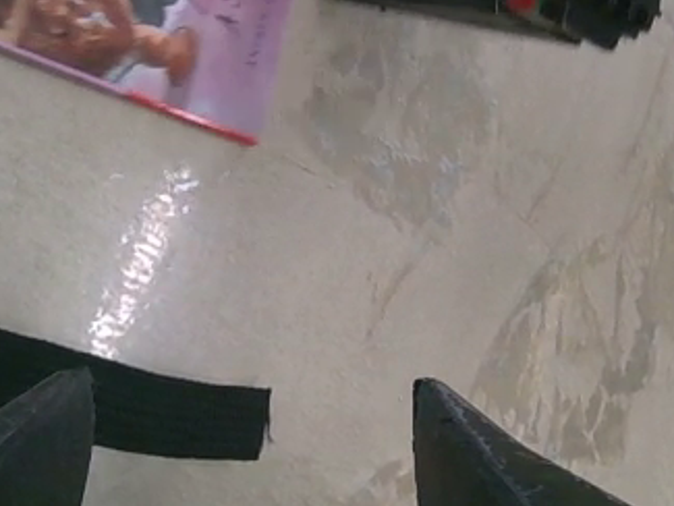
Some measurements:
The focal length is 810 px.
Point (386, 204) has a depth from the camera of 0.304m.
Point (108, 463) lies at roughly 0.239m from the camera.
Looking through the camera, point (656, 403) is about 0.400m away.
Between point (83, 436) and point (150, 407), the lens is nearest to point (83, 436).
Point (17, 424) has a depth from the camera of 0.110m.
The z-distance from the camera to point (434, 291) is 0.317m.
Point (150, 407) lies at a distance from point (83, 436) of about 0.108m.
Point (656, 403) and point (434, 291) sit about 0.155m from each other.
